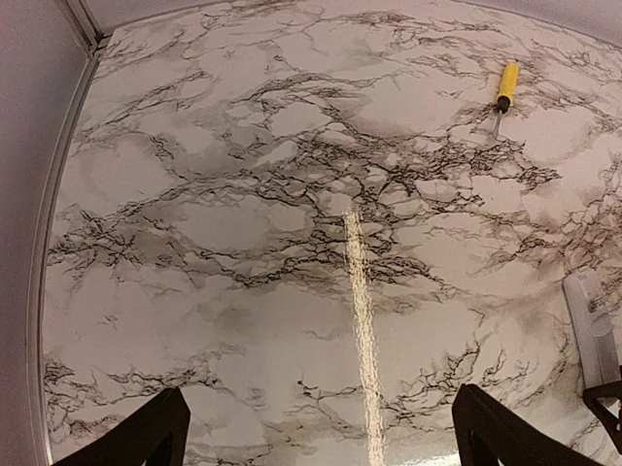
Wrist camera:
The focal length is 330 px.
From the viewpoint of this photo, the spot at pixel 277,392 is twenty-three centimetres away.
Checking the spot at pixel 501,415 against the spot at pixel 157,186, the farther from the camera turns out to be the spot at pixel 157,186.
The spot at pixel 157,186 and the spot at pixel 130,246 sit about six centimetres from each other.
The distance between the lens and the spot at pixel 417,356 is twenty-four centimetres.
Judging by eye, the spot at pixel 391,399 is twenty-two centimetres from the camera.
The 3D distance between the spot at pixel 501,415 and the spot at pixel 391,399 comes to seventeen centimetres.
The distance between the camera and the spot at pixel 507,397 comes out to twenty-two centimetres.
